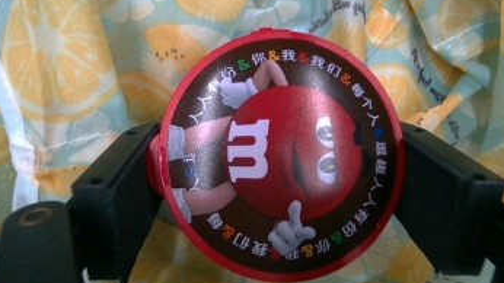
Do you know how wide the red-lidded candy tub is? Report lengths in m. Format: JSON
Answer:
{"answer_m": 0.065}
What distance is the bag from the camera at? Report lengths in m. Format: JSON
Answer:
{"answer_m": 0.163}
